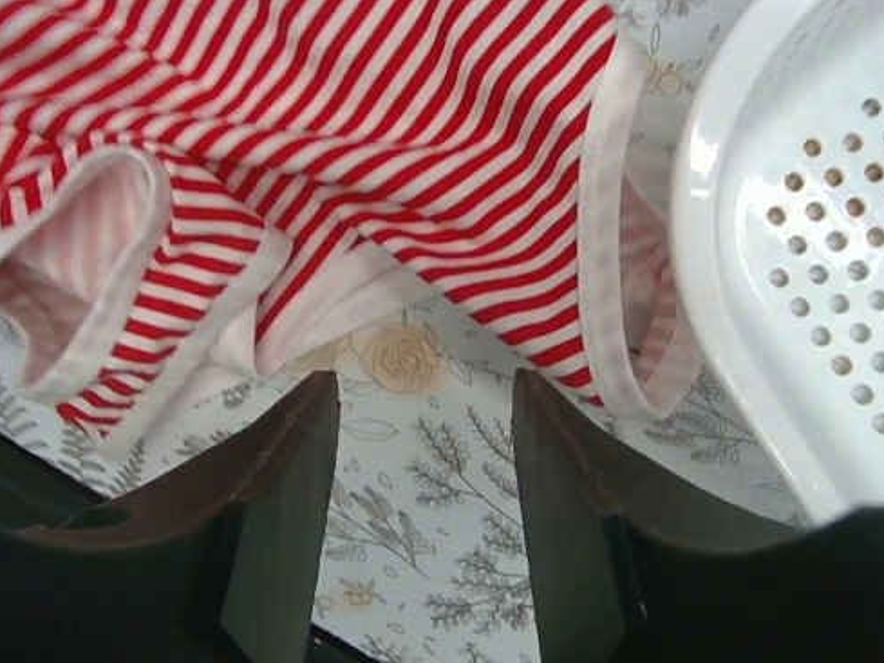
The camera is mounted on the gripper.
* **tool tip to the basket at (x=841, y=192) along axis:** 93 mm.
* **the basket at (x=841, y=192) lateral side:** Right.
